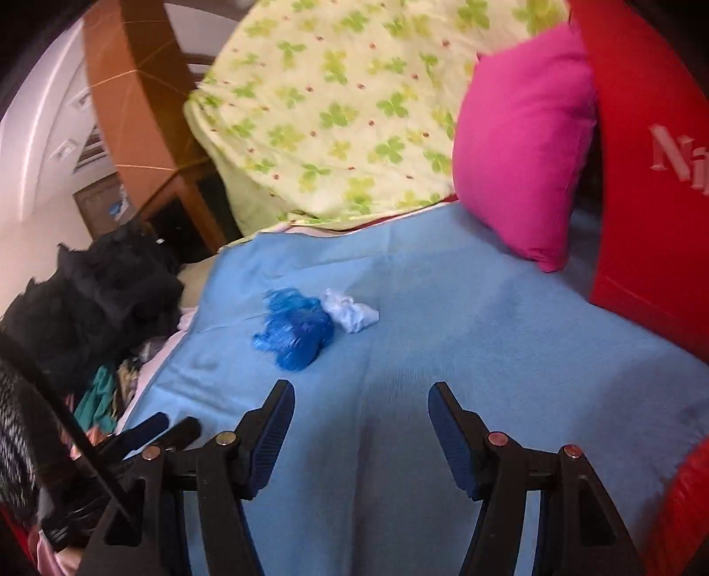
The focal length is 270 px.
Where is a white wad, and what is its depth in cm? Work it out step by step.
Location: (350, 315)
Endpoints: (340, 326), (353, 300)
Size in the image = √((353 - 340)² + (326 - 300)²) = 29 px
True size ≈ 3.5 cm
Distance from the camera = focal length · true size / size in the image = 270 · 3.5 / 29 = 32.6 cm
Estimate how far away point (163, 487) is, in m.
0.050
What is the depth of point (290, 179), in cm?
77.2
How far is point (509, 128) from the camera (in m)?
0.244
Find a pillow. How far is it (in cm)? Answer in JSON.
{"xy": [523, 149], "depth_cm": 23.7}
